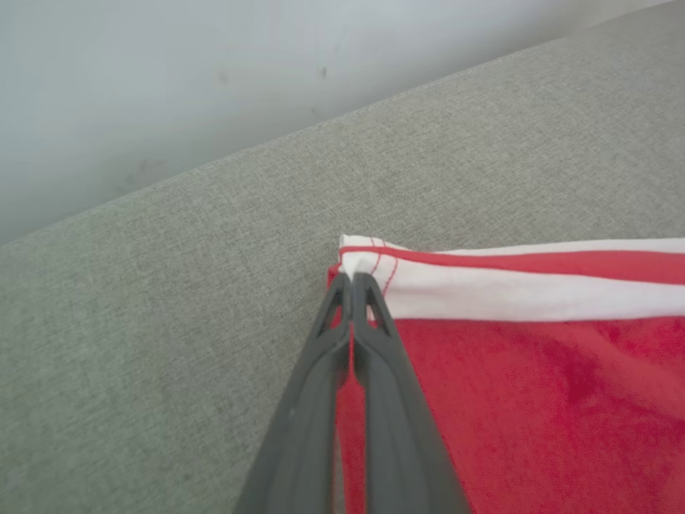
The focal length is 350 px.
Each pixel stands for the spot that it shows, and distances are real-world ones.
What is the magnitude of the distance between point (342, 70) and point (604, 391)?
0.274 meters

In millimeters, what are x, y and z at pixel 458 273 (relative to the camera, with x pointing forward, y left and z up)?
(131, -43, -6)

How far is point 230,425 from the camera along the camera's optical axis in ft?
0.376

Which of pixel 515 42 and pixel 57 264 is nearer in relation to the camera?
pixel 57 264

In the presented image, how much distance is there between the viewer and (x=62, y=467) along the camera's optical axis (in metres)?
0.107

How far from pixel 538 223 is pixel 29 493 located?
0.208m

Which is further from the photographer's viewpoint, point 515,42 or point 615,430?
point 515,42

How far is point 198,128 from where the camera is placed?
26.6 cm

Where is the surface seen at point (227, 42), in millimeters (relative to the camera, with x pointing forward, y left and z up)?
(218, 73, 136)

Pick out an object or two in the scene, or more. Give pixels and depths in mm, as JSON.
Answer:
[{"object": "pale wall", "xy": [106, 86], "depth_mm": 205}]

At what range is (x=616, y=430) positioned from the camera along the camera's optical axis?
11.9 centimetres

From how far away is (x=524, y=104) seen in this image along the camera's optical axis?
19.3 cm

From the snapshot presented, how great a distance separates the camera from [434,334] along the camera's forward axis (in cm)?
14.0

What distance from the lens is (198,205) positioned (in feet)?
0.504

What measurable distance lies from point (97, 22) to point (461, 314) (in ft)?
0.750

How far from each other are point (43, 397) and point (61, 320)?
2.7cm

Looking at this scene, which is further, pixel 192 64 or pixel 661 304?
pixel 192 64

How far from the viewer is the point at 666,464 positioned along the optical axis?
0.113 m
